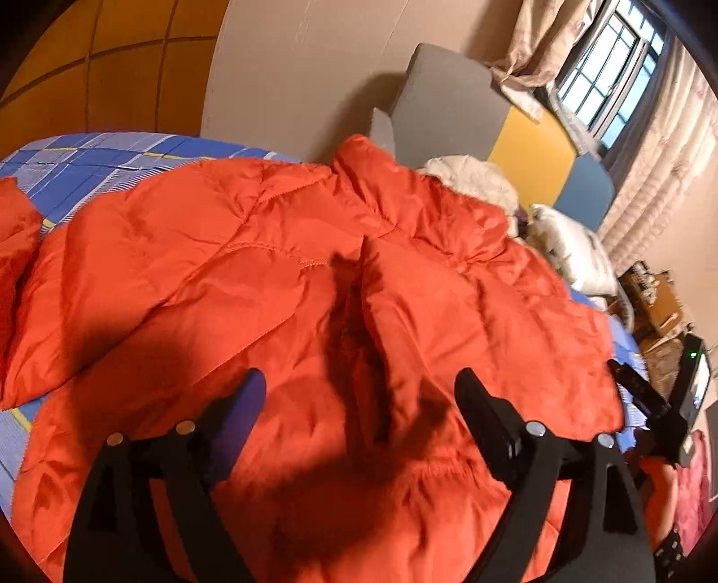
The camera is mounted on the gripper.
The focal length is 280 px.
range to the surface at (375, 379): 13 cm
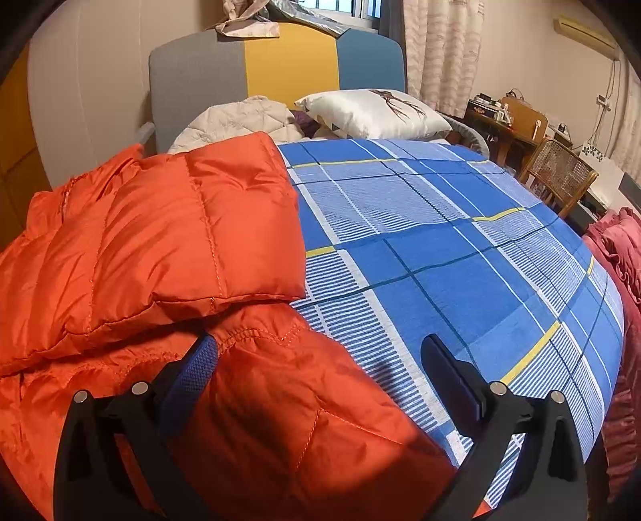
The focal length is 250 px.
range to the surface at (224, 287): 10 cm
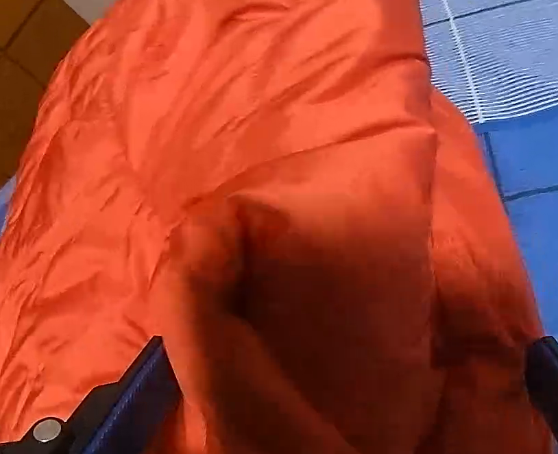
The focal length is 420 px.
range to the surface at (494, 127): 21 cm
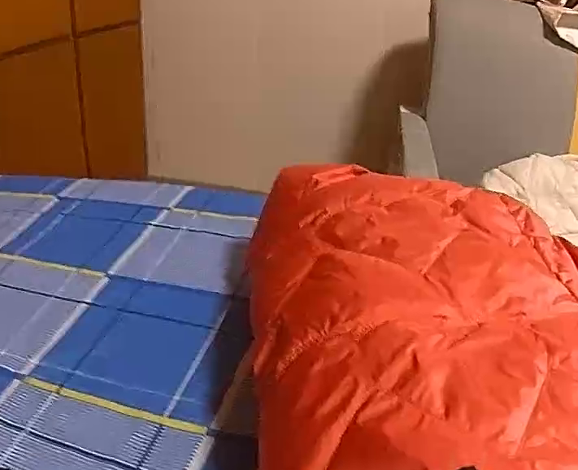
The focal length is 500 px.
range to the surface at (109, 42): 145 cm
